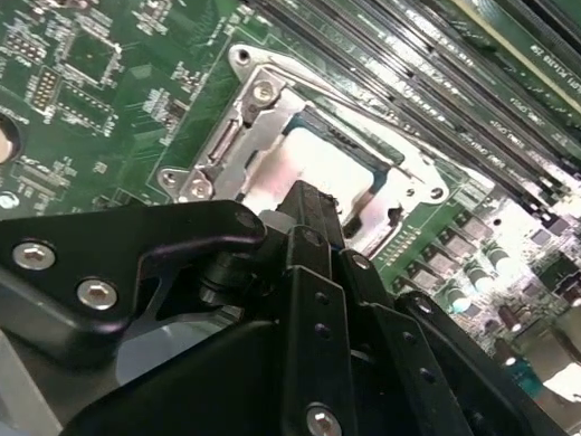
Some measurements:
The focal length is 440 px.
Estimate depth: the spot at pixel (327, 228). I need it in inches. From the viewpoint of this photo, the spot at pixel (327, 228) is 5.7 inches away.
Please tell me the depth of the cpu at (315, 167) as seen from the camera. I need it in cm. The distance from the camera to the cpu at (315, 167) is 17.1 centimetres.
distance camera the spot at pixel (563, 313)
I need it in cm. The spot at pixel (563, 313) is at a depth of 21.7 centimetres.
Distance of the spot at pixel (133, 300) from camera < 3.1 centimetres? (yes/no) no
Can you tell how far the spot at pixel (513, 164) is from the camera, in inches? Measured from the camera, the spot at pixel (513, 164) is 7.0 inches away.
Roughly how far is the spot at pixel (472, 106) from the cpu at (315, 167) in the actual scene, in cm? The Euclidean distance from the spot at pixel (472, 106) to the cpu at (315, 167) measures 6.3 centimetres.
